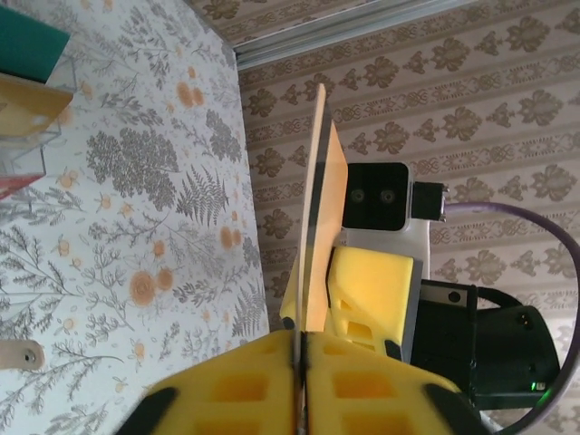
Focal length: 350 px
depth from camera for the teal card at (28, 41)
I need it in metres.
0.203 metres
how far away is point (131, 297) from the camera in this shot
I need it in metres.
0.383 metres
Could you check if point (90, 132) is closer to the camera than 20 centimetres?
no
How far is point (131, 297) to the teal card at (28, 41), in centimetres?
26.2 centimetres
